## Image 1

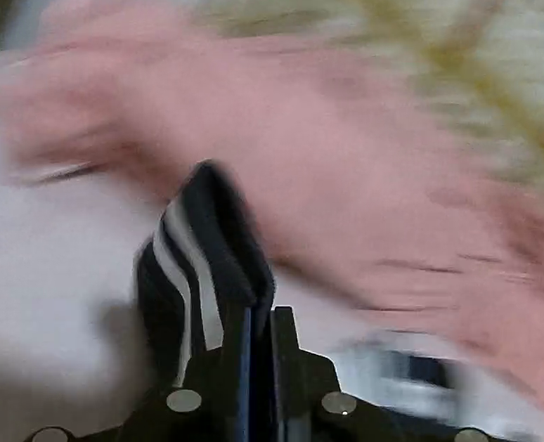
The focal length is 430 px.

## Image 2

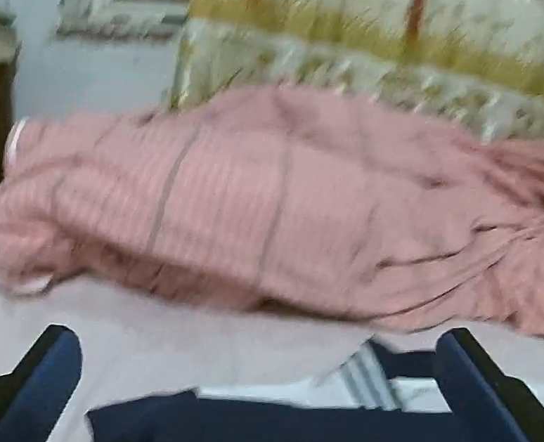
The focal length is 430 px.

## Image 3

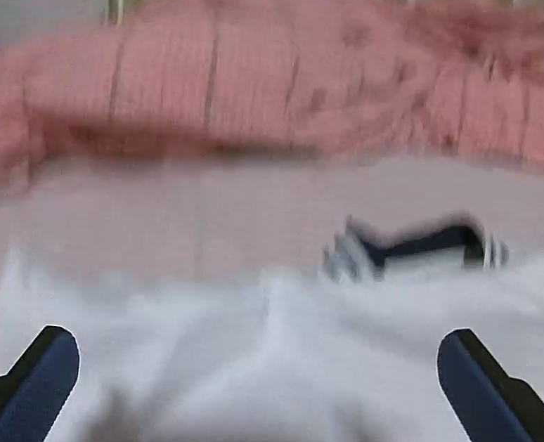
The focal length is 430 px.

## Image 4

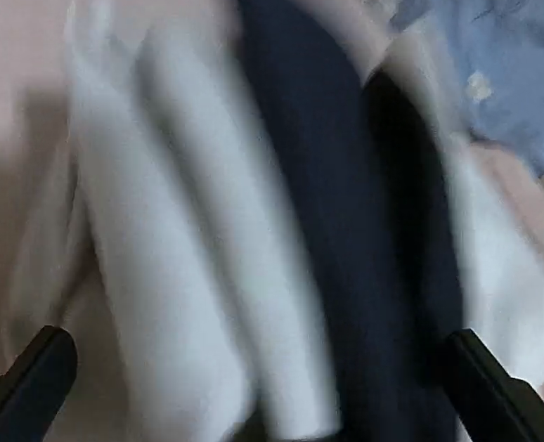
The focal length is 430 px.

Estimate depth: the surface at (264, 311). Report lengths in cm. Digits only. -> 9.2
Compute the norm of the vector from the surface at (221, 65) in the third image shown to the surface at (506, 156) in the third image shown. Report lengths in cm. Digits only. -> 43.9
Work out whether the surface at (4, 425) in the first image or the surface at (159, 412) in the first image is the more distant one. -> surface at (4, 425) in the first image
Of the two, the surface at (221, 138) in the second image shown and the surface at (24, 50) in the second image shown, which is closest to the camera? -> surface at (221, 138) in the second image shown
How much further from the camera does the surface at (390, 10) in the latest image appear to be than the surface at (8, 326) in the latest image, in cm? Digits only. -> 55.8
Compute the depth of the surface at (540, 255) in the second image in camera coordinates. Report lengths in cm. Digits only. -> 54.1
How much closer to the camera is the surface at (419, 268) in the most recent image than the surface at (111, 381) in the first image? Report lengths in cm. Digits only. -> 14.4
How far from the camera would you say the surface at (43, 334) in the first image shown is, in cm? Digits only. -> 25.3
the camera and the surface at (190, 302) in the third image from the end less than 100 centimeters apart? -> Yes
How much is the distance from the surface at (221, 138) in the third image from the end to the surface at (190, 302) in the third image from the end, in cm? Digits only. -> 19.3
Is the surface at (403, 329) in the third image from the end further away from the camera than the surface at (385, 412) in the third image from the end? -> Yes
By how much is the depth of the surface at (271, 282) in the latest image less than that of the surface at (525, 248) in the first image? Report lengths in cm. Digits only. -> 66.2
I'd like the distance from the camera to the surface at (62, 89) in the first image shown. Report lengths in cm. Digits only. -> 33.5
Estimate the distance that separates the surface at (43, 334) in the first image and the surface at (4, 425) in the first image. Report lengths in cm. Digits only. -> 7.8
